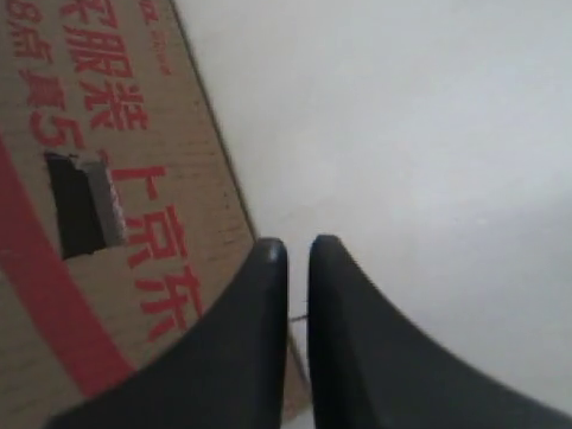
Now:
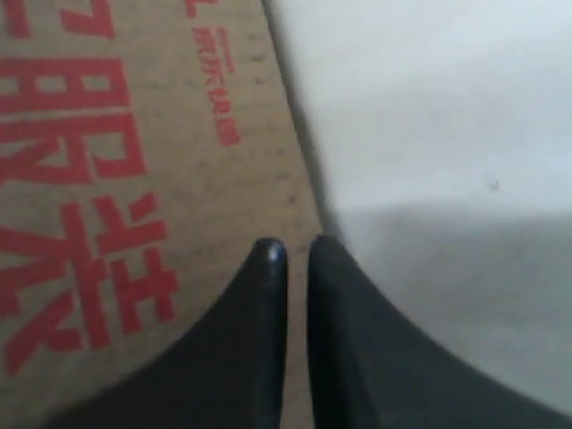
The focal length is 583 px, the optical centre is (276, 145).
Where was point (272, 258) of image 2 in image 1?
on the gripper
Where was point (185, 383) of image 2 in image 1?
on the gripper
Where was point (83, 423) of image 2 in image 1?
on the gripper
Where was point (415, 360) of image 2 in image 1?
on the gripper
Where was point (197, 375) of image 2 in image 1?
on the gripper
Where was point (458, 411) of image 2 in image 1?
on the gripper
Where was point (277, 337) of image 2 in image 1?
on the gripper
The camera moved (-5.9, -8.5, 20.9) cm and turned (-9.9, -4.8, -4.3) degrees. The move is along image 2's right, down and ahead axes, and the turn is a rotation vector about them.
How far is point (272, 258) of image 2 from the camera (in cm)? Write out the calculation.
In image 1: it moves with the camera, so can't triangulate
Estimated depth ≈ 10.4 cm
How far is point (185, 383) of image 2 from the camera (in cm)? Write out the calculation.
In image 1: it moves with the camera, so can't triangulate
Estimated depth ≈ 6.4 cm
